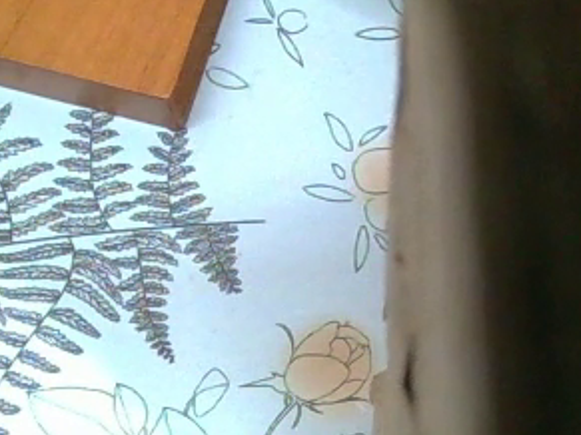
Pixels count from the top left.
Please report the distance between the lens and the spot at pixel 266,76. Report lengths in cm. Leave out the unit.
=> 18.2
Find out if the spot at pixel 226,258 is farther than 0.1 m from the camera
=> Yes
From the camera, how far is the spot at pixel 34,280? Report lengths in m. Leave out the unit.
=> 0.173
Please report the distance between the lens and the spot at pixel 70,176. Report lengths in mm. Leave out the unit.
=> 178
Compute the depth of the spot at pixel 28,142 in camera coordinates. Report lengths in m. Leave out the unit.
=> 0.180
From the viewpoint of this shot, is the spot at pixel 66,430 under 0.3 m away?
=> Yes
